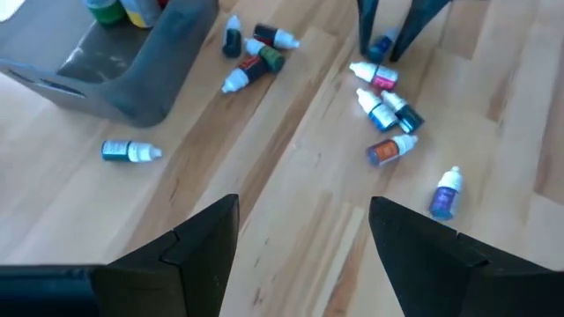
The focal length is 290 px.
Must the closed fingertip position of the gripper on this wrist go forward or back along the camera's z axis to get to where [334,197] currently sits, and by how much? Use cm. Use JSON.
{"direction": "forward", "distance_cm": 14.3}

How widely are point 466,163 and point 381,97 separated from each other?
0.337 ft

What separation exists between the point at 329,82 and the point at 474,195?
0.174 m

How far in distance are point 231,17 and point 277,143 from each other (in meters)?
0.160

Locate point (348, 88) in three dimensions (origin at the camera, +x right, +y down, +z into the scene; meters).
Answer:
(0.066, -0.074, 0.293)

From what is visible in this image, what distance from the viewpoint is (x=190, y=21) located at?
25.9cm

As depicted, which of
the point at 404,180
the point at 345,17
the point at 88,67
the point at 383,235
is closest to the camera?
the point at 383,235

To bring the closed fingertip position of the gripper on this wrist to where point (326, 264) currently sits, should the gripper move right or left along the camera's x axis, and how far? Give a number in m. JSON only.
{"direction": "right", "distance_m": 0.025}

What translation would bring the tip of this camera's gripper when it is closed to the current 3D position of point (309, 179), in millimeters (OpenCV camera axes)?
(13, -2, 148)

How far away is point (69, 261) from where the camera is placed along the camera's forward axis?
0.225 metres

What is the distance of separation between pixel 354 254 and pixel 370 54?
0.656 ft

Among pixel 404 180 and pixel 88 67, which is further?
pixel 88 67

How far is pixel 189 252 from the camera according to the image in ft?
0.207

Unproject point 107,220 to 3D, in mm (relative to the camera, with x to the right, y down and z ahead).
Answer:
(-148, 50, 237)

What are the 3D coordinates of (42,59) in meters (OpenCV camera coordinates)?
(-0.229, -0.096, 0.268)

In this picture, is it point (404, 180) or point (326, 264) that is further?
point (404, 180)

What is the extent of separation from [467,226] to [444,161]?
0.062 metres

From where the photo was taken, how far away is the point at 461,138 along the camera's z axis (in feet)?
0.915

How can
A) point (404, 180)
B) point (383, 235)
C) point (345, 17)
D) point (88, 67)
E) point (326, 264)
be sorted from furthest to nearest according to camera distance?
1. point (345, 17)
2. point (88, 67)
3. point (404, 180)
4. point (326, 264)
5. point (383, 235)

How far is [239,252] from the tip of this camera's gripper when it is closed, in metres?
0.143

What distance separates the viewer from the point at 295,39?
31.1 cm

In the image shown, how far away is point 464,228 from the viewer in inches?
9.79

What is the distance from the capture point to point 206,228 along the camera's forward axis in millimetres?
75

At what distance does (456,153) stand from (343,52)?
0.508 feet

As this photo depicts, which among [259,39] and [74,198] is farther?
[259,39]

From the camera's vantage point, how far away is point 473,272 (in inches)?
2.26

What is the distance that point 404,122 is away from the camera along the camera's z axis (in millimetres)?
265
